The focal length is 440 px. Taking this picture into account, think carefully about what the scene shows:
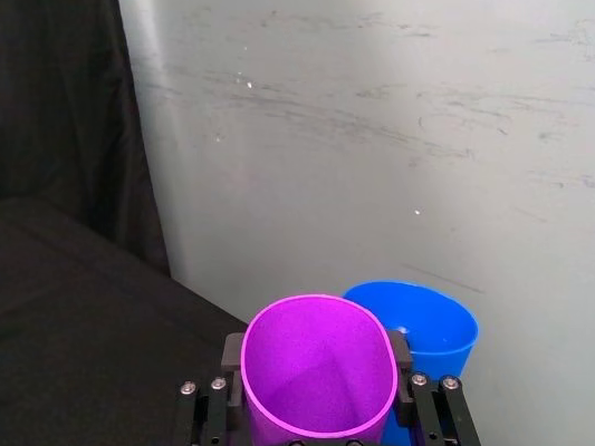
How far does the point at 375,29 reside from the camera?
574mm

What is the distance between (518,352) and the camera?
24.48 inches

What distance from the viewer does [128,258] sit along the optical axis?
58.1cm

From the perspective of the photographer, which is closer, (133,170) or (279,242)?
(279,242)

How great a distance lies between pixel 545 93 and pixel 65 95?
0.747m

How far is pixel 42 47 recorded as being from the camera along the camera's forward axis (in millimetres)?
711

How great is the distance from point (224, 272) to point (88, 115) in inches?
16.88

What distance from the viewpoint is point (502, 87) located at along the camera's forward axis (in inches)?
20.01

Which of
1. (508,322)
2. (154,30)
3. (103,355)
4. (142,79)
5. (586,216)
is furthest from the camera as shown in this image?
(142,79)

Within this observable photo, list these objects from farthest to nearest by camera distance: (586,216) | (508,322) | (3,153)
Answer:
(3,153), (508,322), (586,216)

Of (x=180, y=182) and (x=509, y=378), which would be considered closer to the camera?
(x=509, y=378)

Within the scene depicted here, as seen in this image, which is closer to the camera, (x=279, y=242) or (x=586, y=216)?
(x=586, y=216)

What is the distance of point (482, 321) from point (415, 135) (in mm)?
282

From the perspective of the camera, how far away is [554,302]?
565 mm

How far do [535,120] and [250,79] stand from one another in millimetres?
438

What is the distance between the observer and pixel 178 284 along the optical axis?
0.530 m

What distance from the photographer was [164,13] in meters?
0.806

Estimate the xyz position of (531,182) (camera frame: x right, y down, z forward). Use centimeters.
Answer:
(27.8, -4.9, 52.7)

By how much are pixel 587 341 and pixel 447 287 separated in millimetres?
177

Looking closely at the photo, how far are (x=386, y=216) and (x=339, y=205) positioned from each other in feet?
0.275

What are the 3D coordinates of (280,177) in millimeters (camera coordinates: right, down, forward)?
(-30, -80, 772)

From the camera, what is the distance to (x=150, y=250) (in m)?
0.967

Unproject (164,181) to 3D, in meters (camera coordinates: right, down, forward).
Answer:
(-0.307, -0.097, 1.003)
